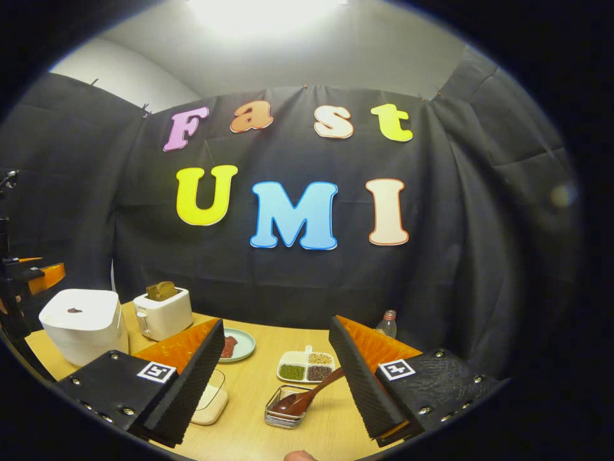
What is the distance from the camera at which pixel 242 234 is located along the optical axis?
2.759 ft

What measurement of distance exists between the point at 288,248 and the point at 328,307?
1.055 feet

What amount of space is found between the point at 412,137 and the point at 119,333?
140.3 cm

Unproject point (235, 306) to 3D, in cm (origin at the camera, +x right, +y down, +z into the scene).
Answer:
(-30.9, 38.4, 81.4)

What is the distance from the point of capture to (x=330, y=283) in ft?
2.597

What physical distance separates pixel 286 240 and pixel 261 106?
823 millimetres

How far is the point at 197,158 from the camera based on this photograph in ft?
2.870

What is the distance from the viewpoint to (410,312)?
27.88 inches

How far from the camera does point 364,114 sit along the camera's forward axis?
0.876 metres

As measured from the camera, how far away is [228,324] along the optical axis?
2.264 feet

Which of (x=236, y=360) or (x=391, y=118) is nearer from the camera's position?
(x=236, y=360)

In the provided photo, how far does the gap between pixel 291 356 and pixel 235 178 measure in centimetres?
83.2

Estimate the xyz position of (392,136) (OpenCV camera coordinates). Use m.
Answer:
(0.432, -0.512, 0.842)

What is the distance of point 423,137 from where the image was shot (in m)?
0.817

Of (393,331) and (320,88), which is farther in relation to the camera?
(320,88)

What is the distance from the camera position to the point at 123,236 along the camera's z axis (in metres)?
0.860

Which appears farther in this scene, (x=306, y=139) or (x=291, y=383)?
(x=306, y=139)

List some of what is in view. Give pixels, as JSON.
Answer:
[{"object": "wooden spoon", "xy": [305, 398]}, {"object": "wire chopstick holder", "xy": [283, 417]}, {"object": "tabletop", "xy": [248, 435]}]
